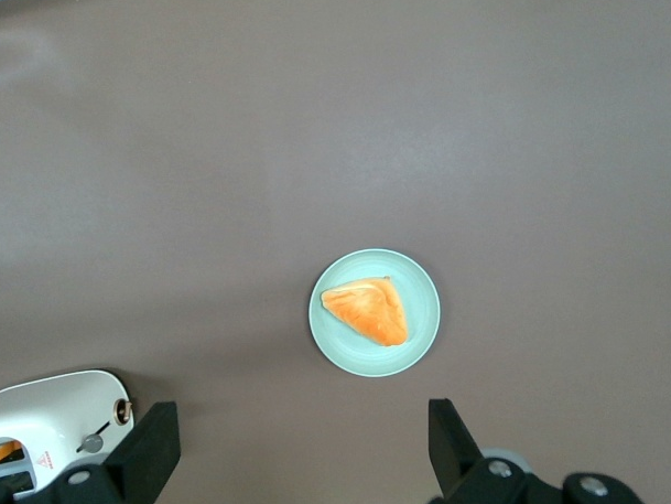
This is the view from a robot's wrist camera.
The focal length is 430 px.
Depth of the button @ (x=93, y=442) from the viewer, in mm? 542 mm
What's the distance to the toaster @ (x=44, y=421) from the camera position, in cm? 53.0 cm
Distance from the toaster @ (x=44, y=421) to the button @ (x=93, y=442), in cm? 6.4 cm
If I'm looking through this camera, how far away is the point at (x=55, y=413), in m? 0.546 m
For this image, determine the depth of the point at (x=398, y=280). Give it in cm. 65.7 cm
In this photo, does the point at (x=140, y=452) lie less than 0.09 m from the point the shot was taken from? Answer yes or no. no
